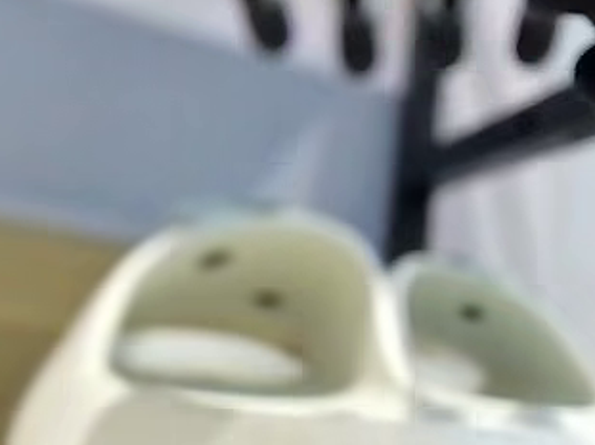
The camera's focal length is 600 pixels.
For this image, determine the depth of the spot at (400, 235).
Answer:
~40.5 cm
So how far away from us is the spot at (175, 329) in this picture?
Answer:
~21.7 cm
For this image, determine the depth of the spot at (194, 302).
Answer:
~21.4 cm
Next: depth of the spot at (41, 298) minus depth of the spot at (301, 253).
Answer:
~11.5 cm
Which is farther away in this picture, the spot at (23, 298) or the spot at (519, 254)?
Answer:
the spot at (519, 254)
